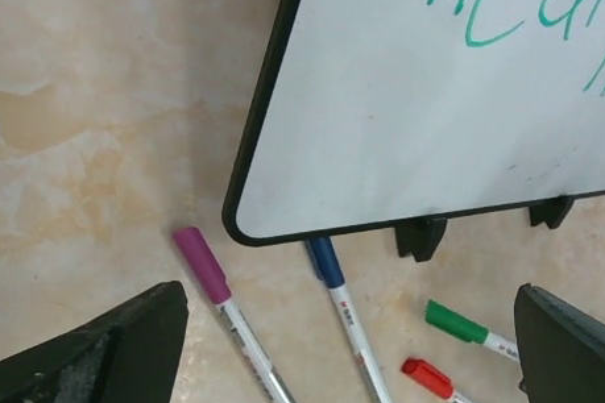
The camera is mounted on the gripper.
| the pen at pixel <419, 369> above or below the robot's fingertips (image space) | below |
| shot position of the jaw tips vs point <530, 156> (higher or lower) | lower |
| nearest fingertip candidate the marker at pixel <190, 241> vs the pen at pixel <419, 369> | marker |
